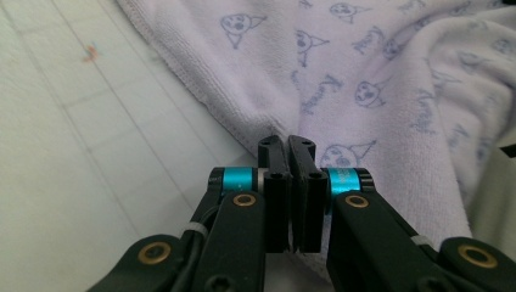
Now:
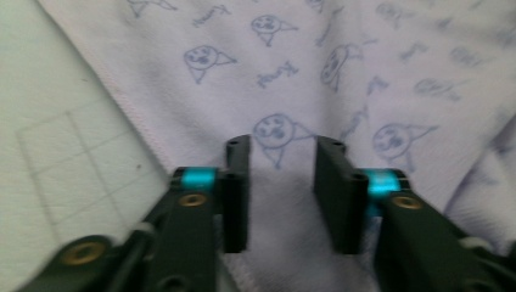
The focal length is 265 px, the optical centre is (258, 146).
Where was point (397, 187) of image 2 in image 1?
on the gripper
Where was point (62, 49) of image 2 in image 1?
out of view
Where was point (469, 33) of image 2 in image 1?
out of view
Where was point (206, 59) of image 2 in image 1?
moved
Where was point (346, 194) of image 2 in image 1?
on the gripper
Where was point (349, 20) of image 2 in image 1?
out of view
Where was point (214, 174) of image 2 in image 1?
on the gripper
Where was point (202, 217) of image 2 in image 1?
on the gripper
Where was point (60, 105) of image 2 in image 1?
out of view
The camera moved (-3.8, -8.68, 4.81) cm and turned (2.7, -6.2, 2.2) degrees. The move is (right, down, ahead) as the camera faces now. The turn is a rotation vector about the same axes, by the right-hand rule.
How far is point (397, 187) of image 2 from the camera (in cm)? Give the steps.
Same point in image 1: it moves with the camera, so can't triangulate
Estimated depth ≈ 7.6 cm
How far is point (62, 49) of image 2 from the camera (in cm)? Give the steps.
Same point in image 1: out of view, so can't triangulate
Estimated depth ≈ 13.9 cm
